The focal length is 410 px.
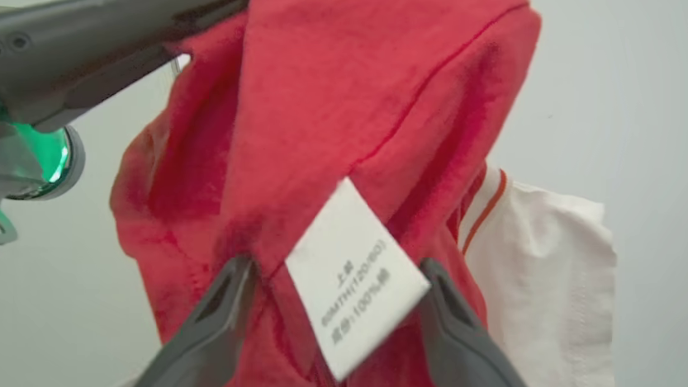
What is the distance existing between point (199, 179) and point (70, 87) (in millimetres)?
43

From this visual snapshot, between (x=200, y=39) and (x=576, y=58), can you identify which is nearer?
(x=200, y=39)

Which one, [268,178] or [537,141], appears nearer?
[268,178]

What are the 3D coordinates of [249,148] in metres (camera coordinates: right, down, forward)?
(-0.022, -0.010, 0.095)

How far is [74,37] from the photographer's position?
111 millimetres

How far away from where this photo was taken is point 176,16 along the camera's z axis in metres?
0.12

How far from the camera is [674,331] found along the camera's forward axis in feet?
1.63

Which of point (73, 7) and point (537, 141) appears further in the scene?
point (537, 141)

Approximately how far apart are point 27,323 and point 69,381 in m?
0.12

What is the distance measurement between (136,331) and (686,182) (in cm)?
83.3

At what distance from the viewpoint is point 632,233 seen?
0.51 metres

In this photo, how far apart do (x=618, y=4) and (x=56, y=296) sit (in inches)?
34.25

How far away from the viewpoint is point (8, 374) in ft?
1.86

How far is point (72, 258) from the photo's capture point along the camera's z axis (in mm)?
617

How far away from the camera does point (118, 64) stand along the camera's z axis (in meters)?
0.12

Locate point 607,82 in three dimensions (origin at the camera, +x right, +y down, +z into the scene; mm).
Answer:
(319, -134, 501)

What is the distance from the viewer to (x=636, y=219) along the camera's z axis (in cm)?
50.5

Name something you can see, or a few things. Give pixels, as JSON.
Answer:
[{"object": "small white printed label", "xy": [353, 276]}]
